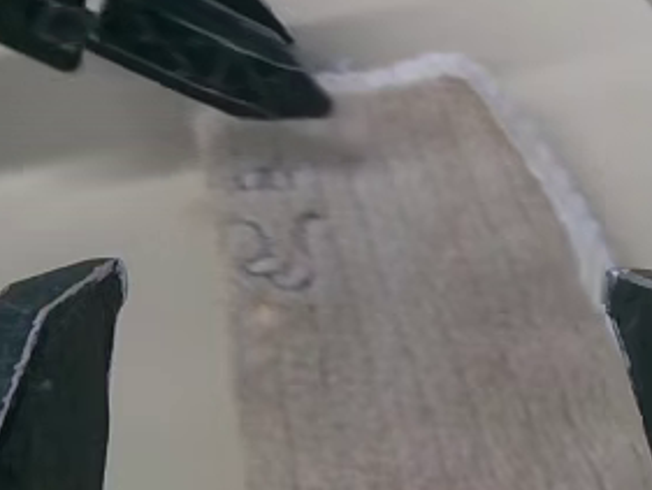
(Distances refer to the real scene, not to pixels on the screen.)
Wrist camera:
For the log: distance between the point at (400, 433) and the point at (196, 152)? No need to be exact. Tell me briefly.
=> approx 5 inches
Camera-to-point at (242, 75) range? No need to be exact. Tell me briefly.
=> Maybe 11 inches.
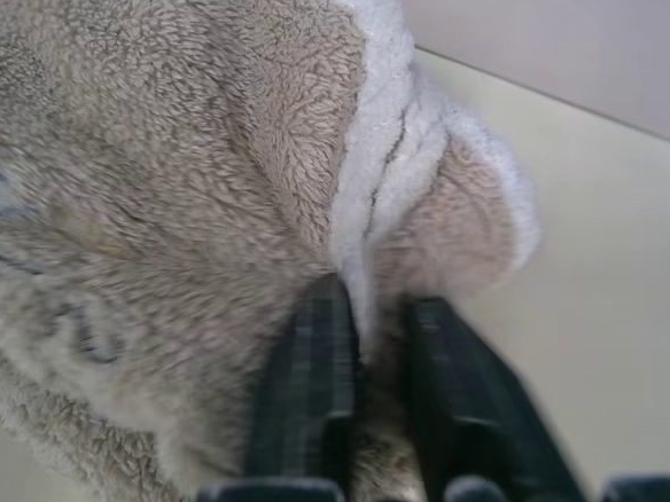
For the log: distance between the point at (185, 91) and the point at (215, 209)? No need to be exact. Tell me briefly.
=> approx 1 inch
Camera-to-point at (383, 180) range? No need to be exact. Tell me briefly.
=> Maybe 4 inches.
